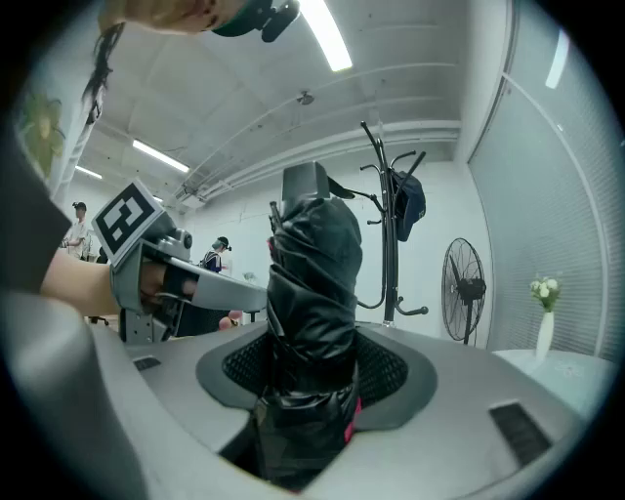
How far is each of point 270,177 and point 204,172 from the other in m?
1.94

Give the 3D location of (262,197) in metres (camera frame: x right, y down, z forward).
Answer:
(-1.039, -1.002, 2.798)

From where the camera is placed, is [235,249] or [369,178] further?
[235,249]

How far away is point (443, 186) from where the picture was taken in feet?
4.85

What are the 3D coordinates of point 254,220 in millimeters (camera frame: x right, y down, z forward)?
(-1168, -536, 2757)

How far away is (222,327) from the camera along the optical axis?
14.2 centimetres

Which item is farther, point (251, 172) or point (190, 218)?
point (190, 218)

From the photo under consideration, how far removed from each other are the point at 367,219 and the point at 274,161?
5.418ft

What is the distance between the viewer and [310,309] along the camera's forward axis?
76 millimetres

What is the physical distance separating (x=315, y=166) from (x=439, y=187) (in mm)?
2274

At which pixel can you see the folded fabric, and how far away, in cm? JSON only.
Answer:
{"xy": [313, 292], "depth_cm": 7.8}

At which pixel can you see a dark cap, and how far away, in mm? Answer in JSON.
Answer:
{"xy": [411, 200], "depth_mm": 436}

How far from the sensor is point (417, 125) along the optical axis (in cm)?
118.3

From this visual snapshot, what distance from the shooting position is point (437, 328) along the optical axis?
1.24m

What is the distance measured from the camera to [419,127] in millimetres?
1190

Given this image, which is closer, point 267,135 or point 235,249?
point 267,135

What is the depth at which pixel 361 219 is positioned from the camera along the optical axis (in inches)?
73.98

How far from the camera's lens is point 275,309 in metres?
0.08

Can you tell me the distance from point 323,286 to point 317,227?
3.3 centimetres
